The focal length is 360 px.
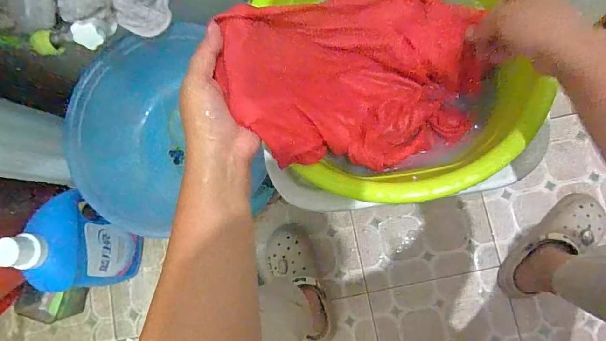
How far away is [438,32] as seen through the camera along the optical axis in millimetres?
401

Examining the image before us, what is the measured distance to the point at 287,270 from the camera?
766 mm

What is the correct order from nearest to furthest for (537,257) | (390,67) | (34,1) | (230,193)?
(230,193) < (390,67) < (34,1) < (537,257)

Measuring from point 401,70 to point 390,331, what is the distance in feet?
1.959

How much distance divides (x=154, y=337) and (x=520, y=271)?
2.384 ft

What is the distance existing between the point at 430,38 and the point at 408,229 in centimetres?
49.4

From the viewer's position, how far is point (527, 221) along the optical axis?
29.53 inches

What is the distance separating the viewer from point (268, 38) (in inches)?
14.35

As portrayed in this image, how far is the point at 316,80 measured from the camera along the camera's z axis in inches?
15.96

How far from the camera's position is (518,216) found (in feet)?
2.487

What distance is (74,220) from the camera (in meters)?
0.693

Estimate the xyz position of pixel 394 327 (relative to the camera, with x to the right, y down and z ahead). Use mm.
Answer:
(205, 348, 771)

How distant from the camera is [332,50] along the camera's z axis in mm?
402

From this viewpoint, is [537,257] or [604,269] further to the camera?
[537,257]

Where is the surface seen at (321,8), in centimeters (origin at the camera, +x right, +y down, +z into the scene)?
(2.0, -16.8, 38.2)

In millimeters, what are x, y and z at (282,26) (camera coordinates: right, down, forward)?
(-19, -143, 370)

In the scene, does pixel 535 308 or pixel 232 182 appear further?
pixel 535 308

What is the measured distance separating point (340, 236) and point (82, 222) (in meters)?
0.514

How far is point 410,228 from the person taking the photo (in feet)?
2.614

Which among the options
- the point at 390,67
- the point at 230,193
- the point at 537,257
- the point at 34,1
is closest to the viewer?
the point at 230,193

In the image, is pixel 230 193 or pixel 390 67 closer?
pixel 230 193

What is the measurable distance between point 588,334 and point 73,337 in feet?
3.858
